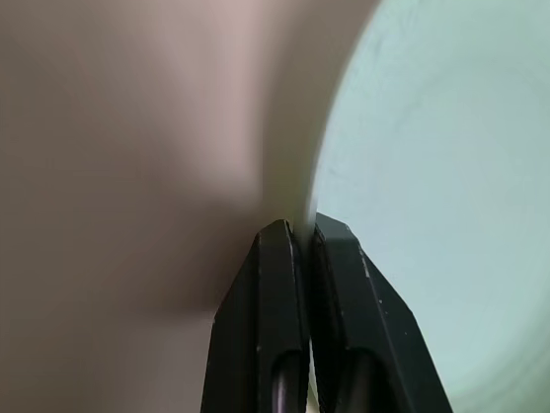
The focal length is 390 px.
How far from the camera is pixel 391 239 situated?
118mm

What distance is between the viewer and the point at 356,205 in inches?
4.30

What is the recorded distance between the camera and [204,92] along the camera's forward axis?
94 mm

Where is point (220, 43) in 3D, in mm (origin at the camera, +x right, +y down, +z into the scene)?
(-13, -40, 94)

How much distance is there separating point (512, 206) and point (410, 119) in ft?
0.21

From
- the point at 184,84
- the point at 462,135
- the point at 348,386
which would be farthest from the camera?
the point at 462,135

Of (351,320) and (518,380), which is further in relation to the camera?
(518,380)

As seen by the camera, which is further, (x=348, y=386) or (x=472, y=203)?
(x=472, y=203)

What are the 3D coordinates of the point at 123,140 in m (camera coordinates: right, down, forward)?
(-0.033, -0.014, 0.084)

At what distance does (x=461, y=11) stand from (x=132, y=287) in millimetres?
124

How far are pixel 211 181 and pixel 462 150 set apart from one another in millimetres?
88

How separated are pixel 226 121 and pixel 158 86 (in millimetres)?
18

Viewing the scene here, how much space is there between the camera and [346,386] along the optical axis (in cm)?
6.4

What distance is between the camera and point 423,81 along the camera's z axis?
0.12m

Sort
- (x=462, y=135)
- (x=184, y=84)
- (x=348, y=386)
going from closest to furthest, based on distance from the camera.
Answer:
(x=348, y=386) < (x=184, y=84) < (x=462, y=135)

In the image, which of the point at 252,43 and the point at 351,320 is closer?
the point at 351,320

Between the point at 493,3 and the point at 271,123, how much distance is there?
86mm

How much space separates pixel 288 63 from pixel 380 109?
0.096 feet

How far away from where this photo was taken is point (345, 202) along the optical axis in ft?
0.35

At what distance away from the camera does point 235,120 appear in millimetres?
98

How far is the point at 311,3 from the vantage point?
0.11 meters

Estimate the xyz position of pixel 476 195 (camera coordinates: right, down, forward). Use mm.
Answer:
(70, -4, 137)

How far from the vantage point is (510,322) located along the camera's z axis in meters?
0.16
